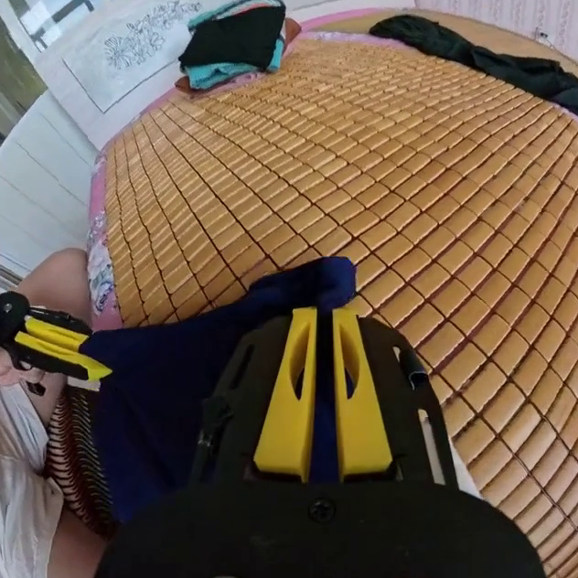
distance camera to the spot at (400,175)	25.3 centimetres.
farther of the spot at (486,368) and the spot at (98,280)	The spot at (98,280).
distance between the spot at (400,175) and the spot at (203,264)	23.7 centimetres.
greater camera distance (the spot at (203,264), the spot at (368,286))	The spot at (203,264).
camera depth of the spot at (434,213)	22.0 centimetres.
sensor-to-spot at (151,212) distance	36.4 centimetres.
